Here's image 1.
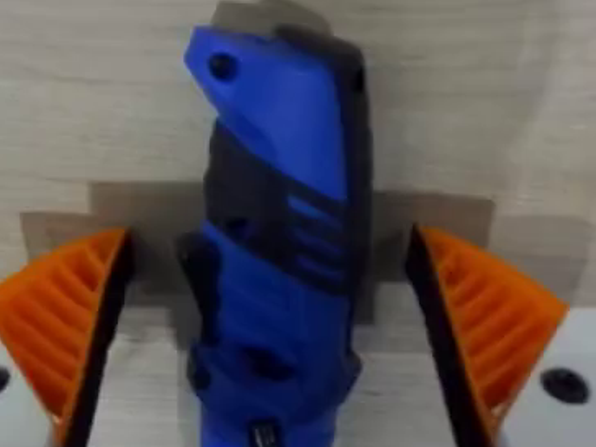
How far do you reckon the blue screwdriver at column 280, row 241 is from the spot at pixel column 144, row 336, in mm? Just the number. 75
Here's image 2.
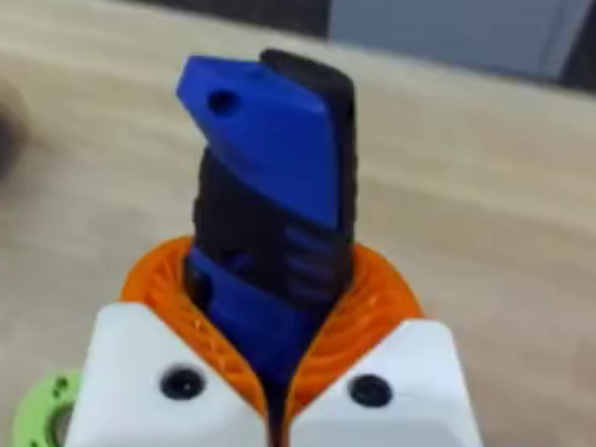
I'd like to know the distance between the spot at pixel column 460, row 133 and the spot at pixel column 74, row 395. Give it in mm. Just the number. 424
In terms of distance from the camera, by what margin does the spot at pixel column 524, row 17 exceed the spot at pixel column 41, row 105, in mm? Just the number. 884
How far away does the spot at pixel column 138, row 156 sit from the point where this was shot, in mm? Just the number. 565
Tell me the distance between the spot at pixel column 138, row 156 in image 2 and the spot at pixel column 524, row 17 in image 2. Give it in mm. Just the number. 1211
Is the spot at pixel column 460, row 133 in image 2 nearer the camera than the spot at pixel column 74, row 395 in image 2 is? No.
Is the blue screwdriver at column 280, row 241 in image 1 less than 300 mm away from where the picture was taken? Yes.
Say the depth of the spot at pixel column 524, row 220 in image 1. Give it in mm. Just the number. 211
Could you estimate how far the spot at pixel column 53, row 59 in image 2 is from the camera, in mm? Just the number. 602
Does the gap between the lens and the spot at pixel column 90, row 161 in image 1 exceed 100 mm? Yes.
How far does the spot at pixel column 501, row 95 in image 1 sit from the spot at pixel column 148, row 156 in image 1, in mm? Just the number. 112
